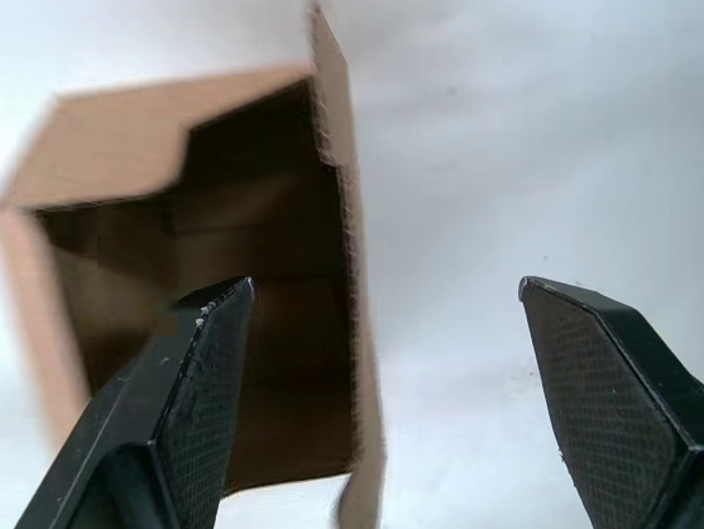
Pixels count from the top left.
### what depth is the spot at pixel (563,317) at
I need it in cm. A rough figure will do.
about 9 centimeters

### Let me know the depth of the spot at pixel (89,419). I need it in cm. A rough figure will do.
about 6 centimeters

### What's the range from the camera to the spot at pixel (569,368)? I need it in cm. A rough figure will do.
about 8 centimeters

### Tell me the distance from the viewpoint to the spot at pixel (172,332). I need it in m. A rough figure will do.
about 0.07 meters

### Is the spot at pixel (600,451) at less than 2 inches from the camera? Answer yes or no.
no

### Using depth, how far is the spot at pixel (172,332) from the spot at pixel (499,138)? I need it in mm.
about 158 millimeters

